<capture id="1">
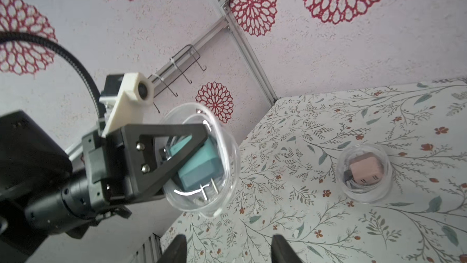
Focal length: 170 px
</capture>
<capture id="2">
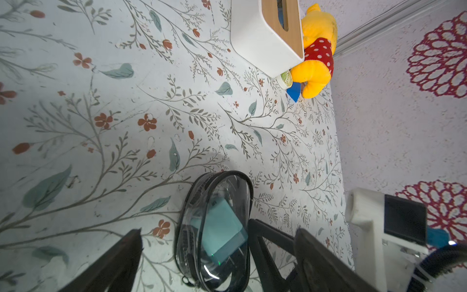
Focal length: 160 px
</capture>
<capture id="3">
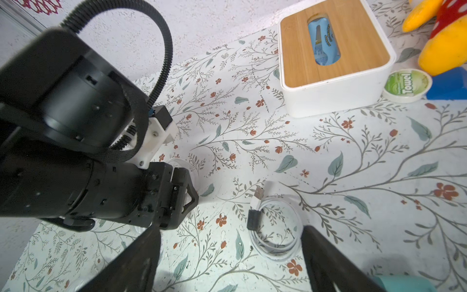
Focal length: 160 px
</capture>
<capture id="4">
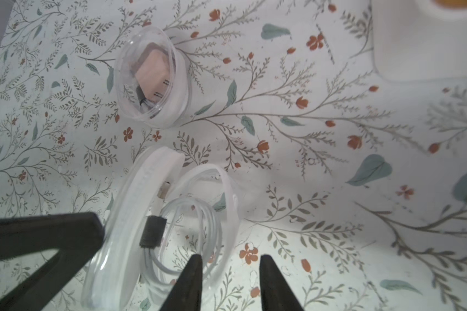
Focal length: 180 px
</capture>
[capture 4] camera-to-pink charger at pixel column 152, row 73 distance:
0.203 metres
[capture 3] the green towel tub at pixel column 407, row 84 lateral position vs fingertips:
Right 0.222 metres
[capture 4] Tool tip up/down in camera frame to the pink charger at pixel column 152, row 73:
Up
